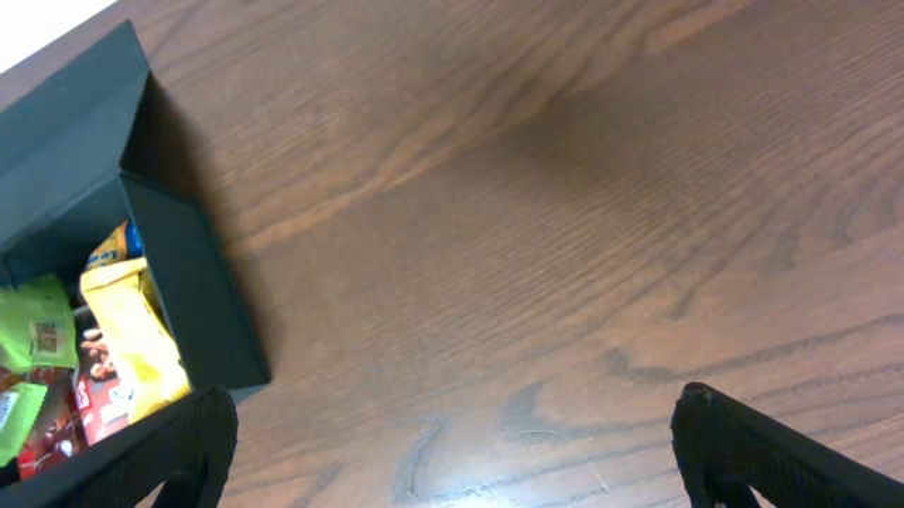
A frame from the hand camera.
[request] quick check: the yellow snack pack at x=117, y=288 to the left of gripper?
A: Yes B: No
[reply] A: Yes
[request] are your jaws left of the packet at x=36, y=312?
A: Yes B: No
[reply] B: No
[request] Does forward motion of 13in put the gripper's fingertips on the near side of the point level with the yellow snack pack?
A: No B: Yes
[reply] A: No
